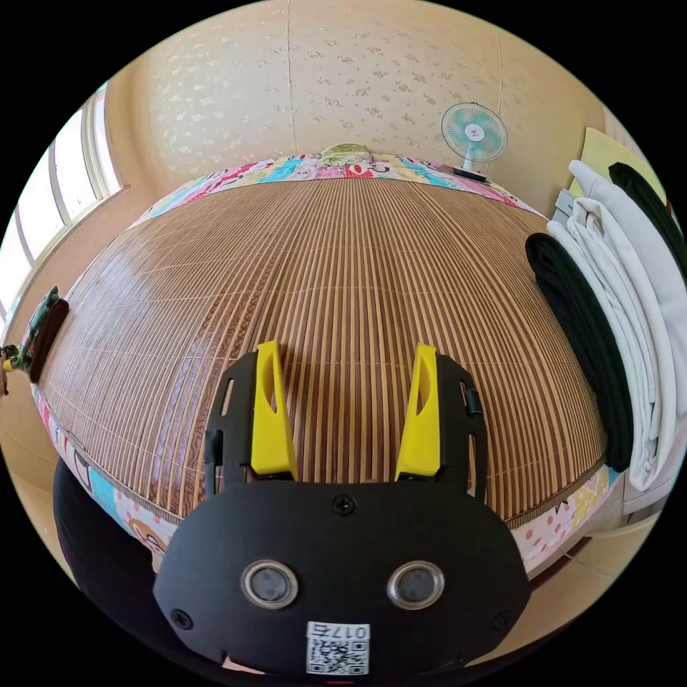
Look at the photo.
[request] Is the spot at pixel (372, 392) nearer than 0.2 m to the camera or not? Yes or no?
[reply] Yes
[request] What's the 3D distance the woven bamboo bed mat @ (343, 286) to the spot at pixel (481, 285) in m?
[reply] 0.189 m
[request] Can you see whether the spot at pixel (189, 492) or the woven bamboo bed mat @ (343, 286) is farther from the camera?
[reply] The woven bamboo bed mat @ (343, 286)
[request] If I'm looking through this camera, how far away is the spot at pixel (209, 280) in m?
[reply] 0.241 m
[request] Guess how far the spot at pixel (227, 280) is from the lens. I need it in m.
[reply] 0.237 m
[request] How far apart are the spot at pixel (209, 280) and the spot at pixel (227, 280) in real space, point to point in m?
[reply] 0.036 m
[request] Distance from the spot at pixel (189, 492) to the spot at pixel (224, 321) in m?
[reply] 0.169 m
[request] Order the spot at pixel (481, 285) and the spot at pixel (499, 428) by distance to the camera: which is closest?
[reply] The spot at pixel (499, 428)
